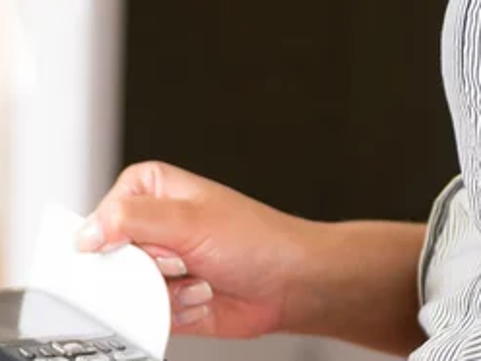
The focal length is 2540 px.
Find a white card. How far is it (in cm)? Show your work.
Pixel: (103, 282)
Opposite edges: (39, 235), (169, 330)
Size in pixels = sqrt((169 - 39)**2 + (330 - 235)**2) = 161 px
True size ~ 6.7 cm
Depth = focal length * true size / size in pixels = 2540 * 6.7 / 161 = 105.7 cm
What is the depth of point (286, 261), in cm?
113.9
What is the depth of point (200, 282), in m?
1.121
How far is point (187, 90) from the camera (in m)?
1.568
